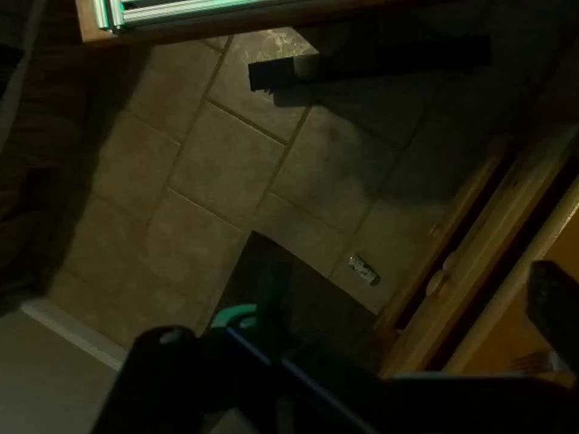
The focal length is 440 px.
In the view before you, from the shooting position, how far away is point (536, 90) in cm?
105.5

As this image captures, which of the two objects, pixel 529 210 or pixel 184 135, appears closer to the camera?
pixel 529 210

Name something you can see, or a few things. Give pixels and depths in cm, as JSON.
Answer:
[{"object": "dark mat", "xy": [331, 319], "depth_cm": 139.9}]

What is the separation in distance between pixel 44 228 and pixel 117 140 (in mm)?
446

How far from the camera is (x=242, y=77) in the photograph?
130.6 cm

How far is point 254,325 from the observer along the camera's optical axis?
0.374 ft

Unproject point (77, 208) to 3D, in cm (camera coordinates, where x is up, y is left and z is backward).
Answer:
(2.7, 71.0, -156.2)

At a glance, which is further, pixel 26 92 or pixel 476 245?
pixel 26 92

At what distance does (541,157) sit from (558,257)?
183 millimetres

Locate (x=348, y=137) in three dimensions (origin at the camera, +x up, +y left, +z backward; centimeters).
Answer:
(22.8, -17.0, -126.2)

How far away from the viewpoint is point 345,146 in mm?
1269

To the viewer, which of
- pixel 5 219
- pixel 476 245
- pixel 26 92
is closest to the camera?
pixel 476 245

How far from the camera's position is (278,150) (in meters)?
1.323

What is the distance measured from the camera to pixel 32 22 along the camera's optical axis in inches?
43.13

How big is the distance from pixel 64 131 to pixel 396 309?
108.2 cm

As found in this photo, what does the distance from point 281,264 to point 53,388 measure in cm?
76.1

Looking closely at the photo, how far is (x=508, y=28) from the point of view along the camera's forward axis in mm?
1091

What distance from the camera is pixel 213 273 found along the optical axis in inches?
58.00
